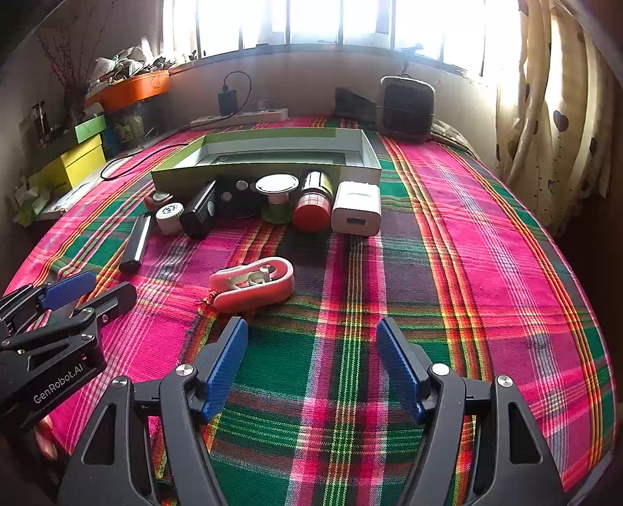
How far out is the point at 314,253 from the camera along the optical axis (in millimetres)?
169

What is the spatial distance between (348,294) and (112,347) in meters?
0.158

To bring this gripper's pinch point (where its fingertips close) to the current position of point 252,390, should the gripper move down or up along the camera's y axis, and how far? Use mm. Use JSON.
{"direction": "down", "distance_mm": 25}

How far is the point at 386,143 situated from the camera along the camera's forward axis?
0.383 meters

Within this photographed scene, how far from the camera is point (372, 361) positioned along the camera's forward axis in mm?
111

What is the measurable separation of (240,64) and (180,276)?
662 mm

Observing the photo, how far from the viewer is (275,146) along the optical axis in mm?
323

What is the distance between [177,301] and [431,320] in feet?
0.520

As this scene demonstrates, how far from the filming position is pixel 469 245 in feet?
0.584

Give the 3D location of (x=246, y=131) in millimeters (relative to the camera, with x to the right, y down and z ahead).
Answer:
(-95, -195, 311)

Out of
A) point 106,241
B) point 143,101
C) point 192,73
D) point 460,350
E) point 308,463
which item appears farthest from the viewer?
point 192,73

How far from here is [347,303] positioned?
0.138m

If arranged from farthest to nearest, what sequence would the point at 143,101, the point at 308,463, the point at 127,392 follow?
the point at 143,101
the point at 308,463
the point at 127,392

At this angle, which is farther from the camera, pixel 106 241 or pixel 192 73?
pixel 192 73

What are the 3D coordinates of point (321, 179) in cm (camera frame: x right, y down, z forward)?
(0.9, -6.8, 19.0)

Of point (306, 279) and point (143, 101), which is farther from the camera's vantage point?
point (143, 101)

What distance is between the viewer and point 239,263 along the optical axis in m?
0.162

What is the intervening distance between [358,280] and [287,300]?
0.047m

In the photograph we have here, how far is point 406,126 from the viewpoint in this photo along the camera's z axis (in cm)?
39.2

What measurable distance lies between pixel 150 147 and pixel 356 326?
0.621 metres

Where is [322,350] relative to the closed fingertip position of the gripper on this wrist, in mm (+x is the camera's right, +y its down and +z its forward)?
(5, 9, -12)

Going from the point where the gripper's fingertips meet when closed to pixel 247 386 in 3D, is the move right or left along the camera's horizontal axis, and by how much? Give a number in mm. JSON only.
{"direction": "left", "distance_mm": 31}

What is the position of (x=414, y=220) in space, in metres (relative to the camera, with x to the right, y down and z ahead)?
(0.096, -0.038, 0.202)

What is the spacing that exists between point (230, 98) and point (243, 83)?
0.093 meters

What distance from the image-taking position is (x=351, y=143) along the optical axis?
1.025 feet

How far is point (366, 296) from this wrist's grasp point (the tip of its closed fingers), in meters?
0.039

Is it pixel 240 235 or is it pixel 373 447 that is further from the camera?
pixel 240 235
